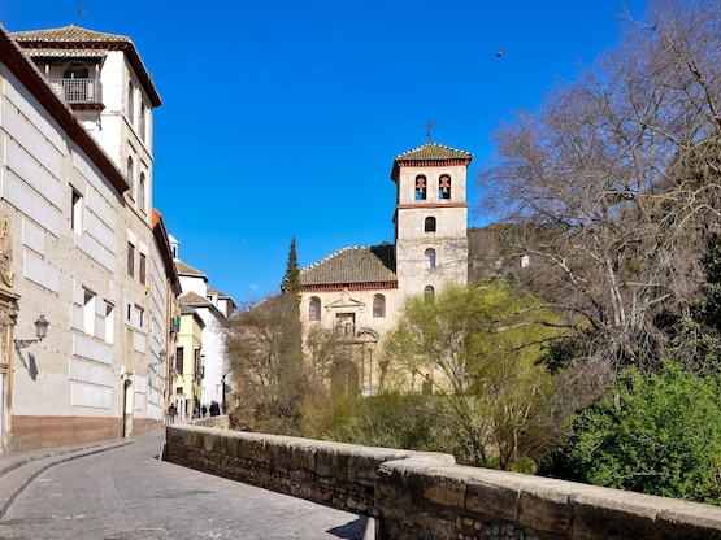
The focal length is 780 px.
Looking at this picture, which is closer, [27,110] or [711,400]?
[711,400]

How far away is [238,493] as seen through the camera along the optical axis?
36.8 ft

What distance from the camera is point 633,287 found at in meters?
14.4

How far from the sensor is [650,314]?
14.3 m

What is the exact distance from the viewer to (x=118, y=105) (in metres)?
31.2

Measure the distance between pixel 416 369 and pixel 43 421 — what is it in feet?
42.5

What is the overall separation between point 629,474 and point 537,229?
7.21 metres

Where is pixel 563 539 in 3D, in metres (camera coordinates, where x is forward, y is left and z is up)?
(4.81, -1.25, -1.67)

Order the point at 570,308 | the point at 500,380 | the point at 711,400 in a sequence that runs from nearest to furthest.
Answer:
the point at 711,400 → the point at 570,308 → the point at 500,380

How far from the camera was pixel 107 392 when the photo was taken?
91.0 ft

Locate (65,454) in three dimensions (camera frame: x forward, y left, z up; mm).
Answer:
(19231, 7267, -4563)

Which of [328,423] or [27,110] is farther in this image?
[328,423]

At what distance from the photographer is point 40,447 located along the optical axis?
20.6 m

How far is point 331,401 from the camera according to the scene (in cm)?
3001

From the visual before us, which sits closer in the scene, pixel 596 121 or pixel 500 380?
pixel 596 121

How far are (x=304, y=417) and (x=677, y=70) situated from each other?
22.9m

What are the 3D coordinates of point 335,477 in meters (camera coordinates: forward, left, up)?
(9.56, 0.30, -2.55)

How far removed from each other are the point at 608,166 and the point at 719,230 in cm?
246

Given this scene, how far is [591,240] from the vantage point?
15138mm

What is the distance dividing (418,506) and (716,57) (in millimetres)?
11508

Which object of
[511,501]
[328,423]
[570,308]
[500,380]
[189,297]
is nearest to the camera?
[511,501]

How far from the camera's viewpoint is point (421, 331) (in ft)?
96.1

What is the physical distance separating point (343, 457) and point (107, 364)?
20.3 meters
